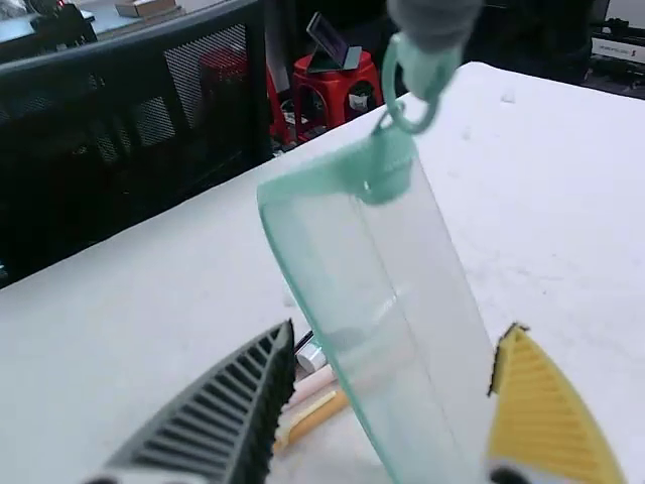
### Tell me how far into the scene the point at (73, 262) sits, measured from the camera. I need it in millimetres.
The point at (73, 262) lies at roughly 500 mm from the camera.

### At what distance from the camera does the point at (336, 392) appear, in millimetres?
Relative to the camera, the point at (336, 392) sits at a depth of 322 mm.

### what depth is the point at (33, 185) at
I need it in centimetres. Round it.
The camera is separated from the point at (33, 185) by 55 cm.

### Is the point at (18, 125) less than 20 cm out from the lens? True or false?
False

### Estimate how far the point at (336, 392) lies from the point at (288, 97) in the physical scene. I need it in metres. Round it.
Going straight from the point at (288, 97) to the point at (336, 392) covers 2.11 m.

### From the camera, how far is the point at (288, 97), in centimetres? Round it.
The point at (288, 97) is at a depth of 226 cm.

